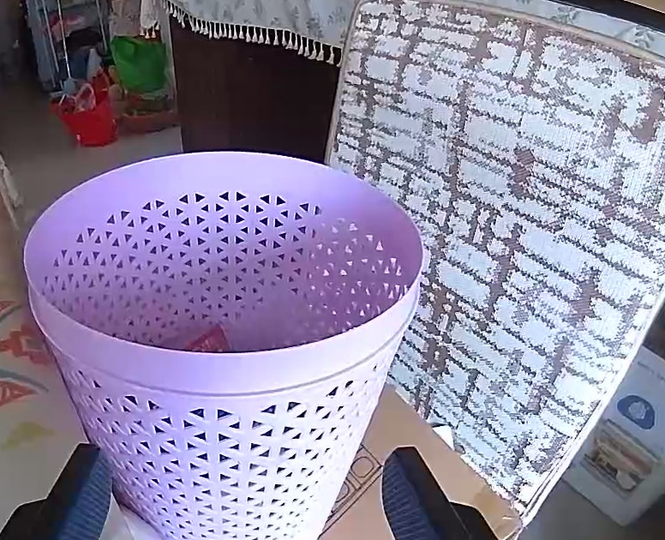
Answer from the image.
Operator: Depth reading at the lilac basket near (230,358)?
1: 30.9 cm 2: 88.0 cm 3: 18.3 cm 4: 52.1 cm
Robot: 3
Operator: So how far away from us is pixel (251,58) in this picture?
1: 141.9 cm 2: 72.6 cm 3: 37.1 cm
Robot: 1
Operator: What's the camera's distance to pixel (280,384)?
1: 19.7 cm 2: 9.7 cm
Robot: 1
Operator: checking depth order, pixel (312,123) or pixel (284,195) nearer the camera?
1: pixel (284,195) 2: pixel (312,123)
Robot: 1
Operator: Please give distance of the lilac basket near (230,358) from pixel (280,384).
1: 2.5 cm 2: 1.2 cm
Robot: 1
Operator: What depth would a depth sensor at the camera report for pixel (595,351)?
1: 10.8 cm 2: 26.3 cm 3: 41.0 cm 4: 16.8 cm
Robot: 3
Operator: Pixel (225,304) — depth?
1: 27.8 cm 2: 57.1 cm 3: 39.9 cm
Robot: 3
